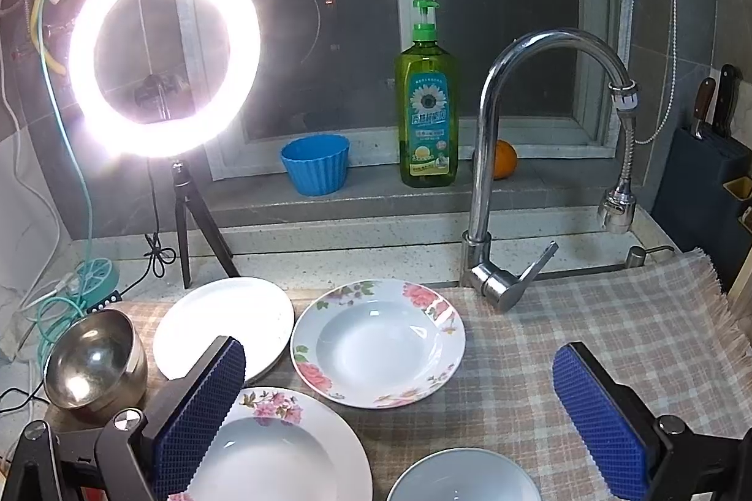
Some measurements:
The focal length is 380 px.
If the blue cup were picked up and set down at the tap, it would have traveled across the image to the right.
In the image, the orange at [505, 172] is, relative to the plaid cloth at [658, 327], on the left.
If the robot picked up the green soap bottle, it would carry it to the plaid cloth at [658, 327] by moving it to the right in the frame.
